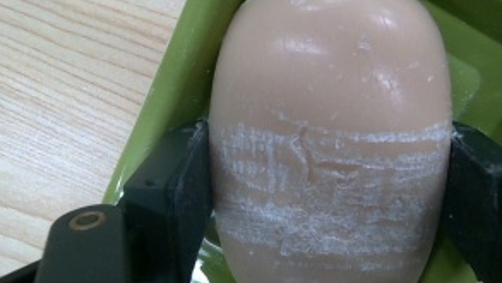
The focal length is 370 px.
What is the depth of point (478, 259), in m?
0.076
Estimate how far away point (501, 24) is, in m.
0.084
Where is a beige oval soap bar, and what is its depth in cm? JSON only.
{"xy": [331, 114], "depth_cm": 7.4}
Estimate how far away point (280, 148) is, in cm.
7.8
